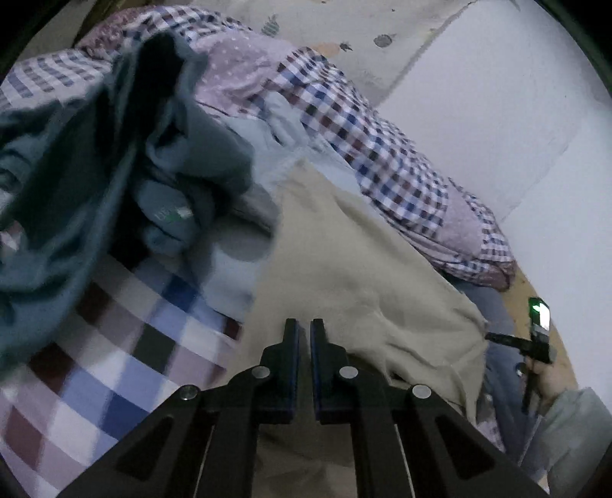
closer one (the beige garment at column 355, row 265, the spot at pixel column 307, row 281) - The spot at pixel column 307, row 281
closer one (the spot at pixel column 137, row 152, the spot at pixel column 472, row 200) - The spot at pixel column 137, row 152
closer one (the spot at pixel column 199, row 292, the spot at pixel column 467, row 144) - The spot at pixel column 199, row 292
closer one (the spot at pixel column 293, row 276, the spot at pixel column 445, row 162) - The spot at pixel column 293, row 276
true distance the spot at pixel column 472, row 200 to the beige garment at column 355, row 265 - 39.8 in
